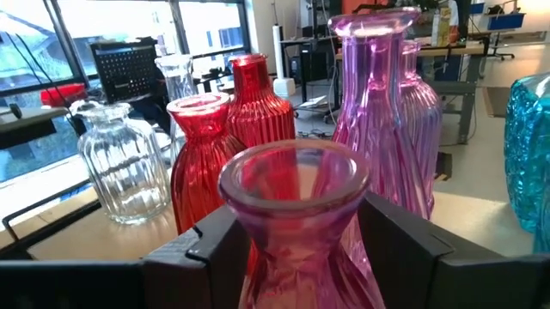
Viewed through the wrist-mounted camera, the blue vase near (528, 116) is displaced vertically from the gripper's boresight by 0.019m up.
Lining the jaws up with the tall pink fluted vase near (371, 127) requires a translation of 0.030m to the right and 0.024m up.
With respect to the fingers, the blue vase near (528, 116) is located on the right.
The camera sees the tall pink fluted vase near (371, 127) at a depth of 0.123m.
